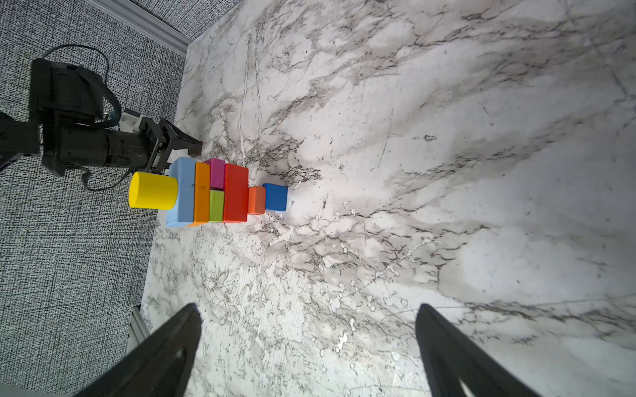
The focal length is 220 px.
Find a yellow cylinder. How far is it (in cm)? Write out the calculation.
Pixel: (153, 189)
Edges: (151, 208), (154, 174)
Span in pixels = √((154 − 151)² + (208 − 174)²) = 34 px
Physical span ≈ 2.9 cm
Depth = focal length × physical span ÷ span in pixels = 220 × 2.9 ÷ 34 = 18.8 cm
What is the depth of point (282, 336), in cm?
25.8
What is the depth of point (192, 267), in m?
0.431
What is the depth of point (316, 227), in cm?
24.7
